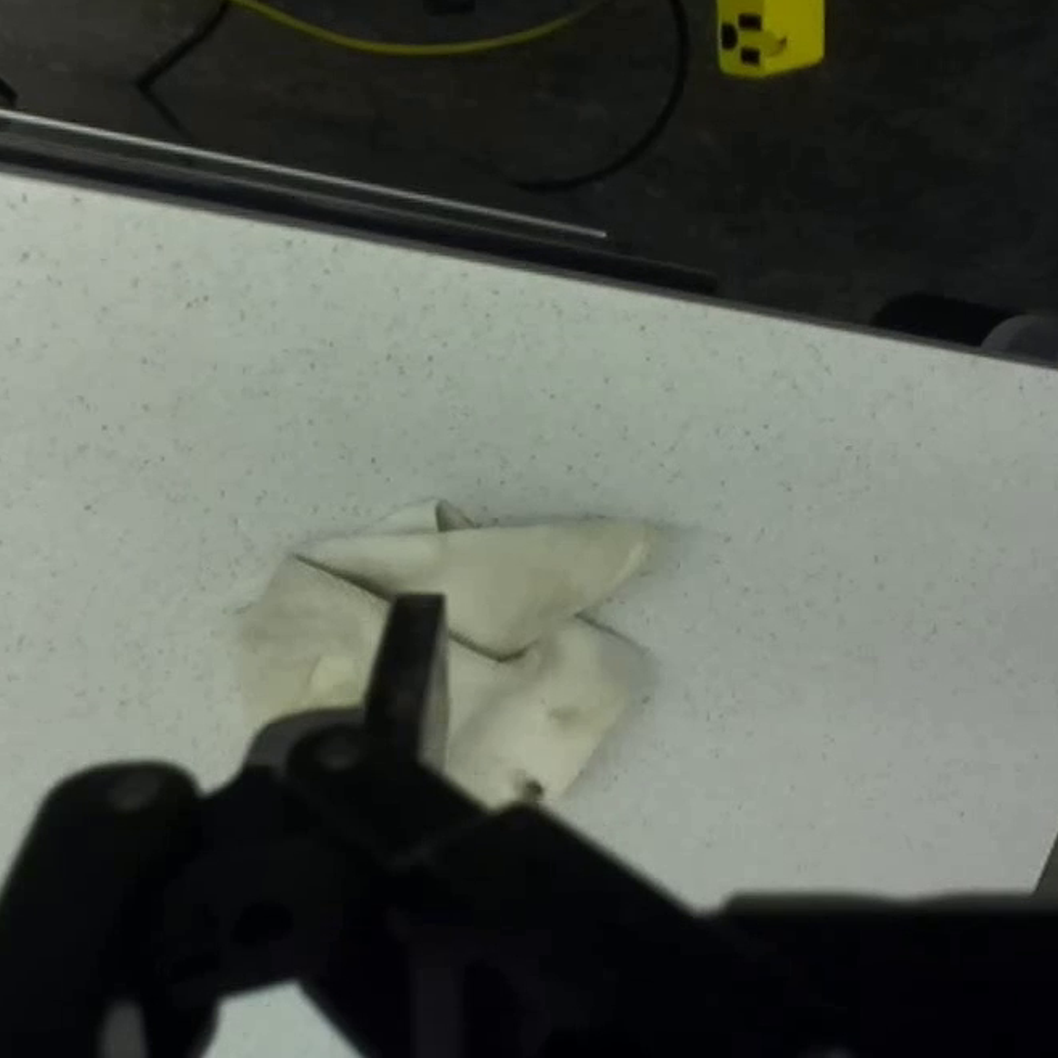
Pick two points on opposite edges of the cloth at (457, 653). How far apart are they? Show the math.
Physical size ≈ 16.7 cm
Endpoints: (242, 632), (642, 671)
Apparent size = √((642 − 242)² + (671 − 632)²) = 402 px
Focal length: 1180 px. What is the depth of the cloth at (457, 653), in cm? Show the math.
Depth = focal length × physical size / apparent size = 1180 × 16.7 / 402 = 49.0 cm
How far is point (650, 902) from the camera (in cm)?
8.8
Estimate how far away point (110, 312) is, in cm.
40.9
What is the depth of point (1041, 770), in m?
0.591
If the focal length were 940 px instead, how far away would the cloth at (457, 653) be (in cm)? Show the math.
Depth = focal length × physical size / apparent size = 940 × 16.7 / 402 = 39.0 cm
